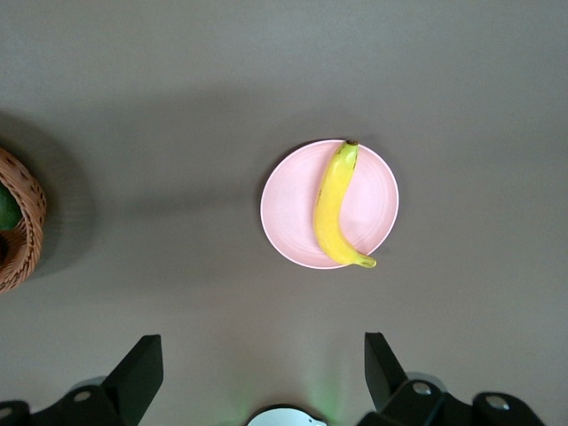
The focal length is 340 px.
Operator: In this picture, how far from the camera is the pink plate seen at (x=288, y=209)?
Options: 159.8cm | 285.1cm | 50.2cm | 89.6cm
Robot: 50.2cm
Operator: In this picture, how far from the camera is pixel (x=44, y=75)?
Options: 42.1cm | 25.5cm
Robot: 42.1cm
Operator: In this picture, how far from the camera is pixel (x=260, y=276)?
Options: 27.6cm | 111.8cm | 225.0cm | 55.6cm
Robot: 55.6cm
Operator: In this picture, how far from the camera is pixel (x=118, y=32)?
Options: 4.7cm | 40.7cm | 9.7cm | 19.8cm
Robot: 40.7cm
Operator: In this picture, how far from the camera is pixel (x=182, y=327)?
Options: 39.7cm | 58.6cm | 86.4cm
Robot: 58.6cm
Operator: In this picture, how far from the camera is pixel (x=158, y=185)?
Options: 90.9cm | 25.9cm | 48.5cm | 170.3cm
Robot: 48.5cm
